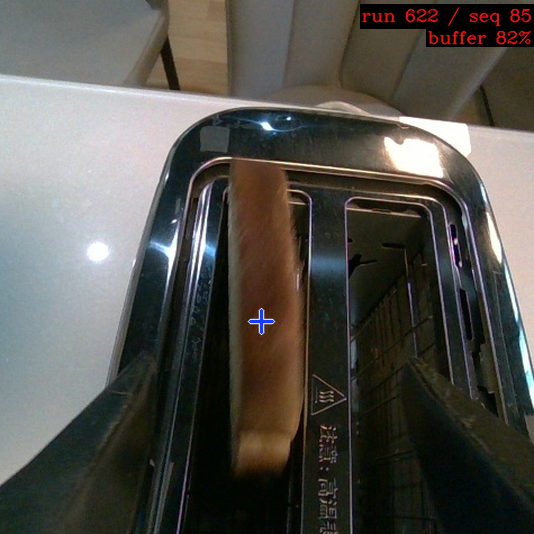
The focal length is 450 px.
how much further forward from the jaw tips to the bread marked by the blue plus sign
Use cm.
Still 2 cm.

